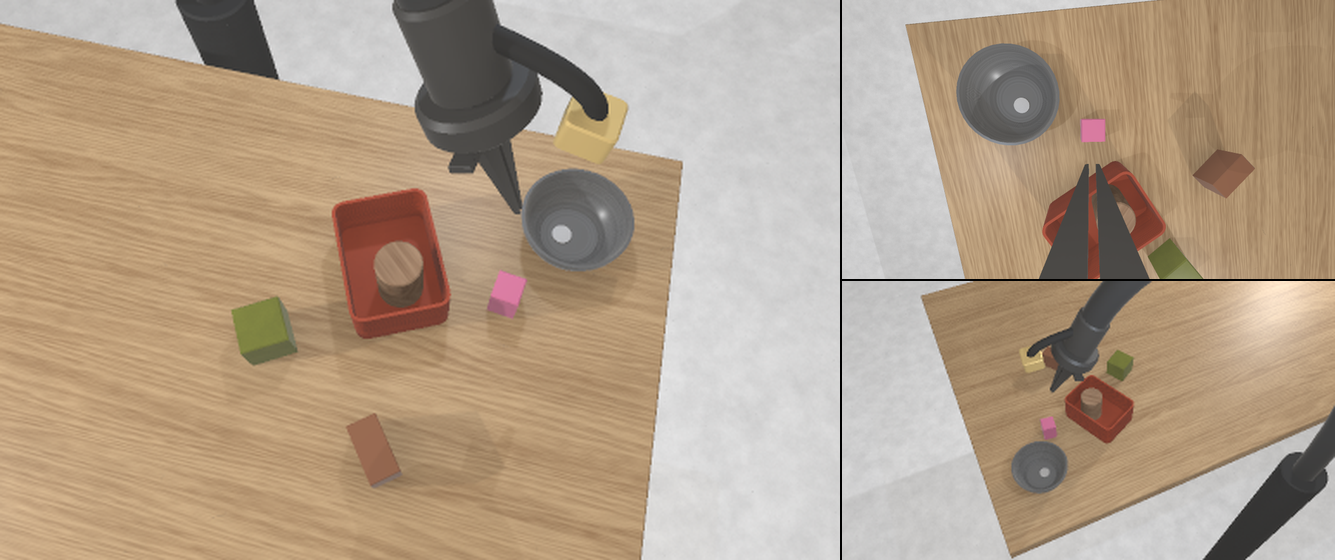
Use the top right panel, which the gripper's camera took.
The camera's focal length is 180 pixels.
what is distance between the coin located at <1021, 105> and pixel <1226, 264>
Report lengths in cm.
39.9 cm.
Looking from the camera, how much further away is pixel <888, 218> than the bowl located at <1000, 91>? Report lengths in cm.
80.5 cm.
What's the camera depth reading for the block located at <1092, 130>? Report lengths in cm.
21.1 cm.
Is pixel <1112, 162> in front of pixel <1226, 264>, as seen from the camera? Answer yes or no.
Yes.
